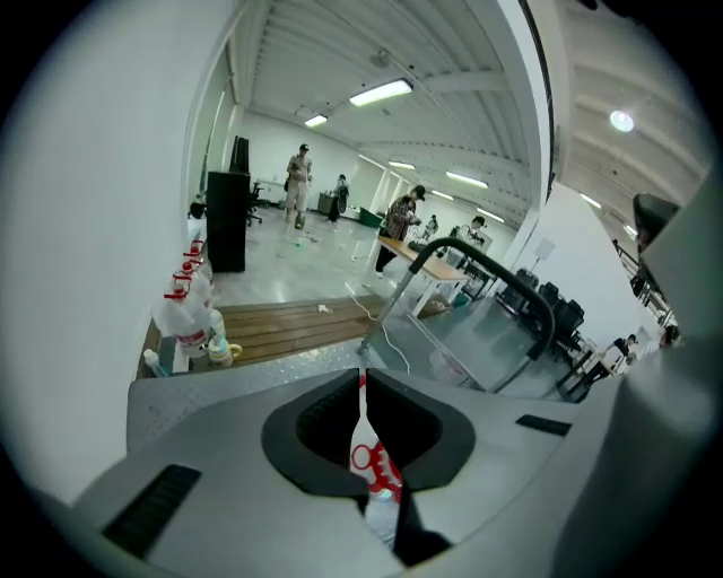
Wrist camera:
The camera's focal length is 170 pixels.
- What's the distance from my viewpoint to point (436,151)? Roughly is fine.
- 326 cm
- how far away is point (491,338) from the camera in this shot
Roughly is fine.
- 182 cm
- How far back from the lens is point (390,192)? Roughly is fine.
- 625 cm
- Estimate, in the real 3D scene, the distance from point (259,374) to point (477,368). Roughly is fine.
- 166 cm
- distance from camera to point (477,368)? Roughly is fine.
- 126 cm
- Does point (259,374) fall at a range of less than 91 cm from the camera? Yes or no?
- yes
